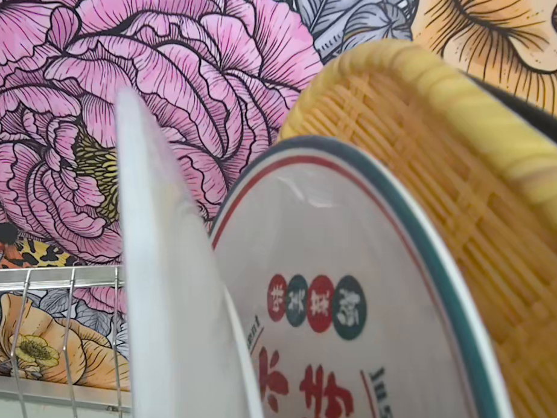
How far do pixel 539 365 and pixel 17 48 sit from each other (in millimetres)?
362

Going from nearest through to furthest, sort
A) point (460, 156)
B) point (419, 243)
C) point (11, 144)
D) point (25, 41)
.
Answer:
1. point (419, 243)
2. point (460, 156)
3. point (25, 41)
4. point (11, 144)

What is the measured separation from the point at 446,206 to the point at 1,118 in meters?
0.356

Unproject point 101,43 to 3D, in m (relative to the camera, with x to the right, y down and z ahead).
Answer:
(-0.132, -0.112, 0.307)

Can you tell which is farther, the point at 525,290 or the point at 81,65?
the point at 81,65

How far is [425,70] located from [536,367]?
0.242 ft

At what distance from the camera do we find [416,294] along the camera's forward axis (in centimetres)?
7.8

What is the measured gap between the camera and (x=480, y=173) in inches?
3.92

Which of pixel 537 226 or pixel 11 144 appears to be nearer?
pixel 537 226

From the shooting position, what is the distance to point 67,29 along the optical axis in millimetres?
302

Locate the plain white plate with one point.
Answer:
(182,357)

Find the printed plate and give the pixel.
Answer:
[376,414]

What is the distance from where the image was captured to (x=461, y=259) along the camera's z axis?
0.103 m

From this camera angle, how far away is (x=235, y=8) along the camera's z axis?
0.301 m

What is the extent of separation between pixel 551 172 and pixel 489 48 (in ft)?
0.901

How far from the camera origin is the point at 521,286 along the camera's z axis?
0.292 feet

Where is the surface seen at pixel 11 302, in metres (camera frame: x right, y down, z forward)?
(-0.302, 0.098, 0.431)

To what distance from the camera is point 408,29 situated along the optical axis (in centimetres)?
31.4

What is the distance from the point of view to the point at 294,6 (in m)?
0.302
